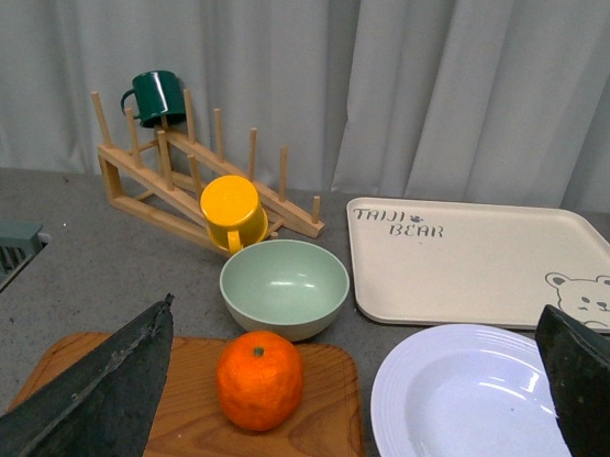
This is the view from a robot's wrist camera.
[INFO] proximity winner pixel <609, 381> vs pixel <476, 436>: Pixel <609, 381>.
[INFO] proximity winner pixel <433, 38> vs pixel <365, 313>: Pixel <365, 313>.
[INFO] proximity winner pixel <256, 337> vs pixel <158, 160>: Pixel <256, 337>.
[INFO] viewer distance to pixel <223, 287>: 0.450 metres.
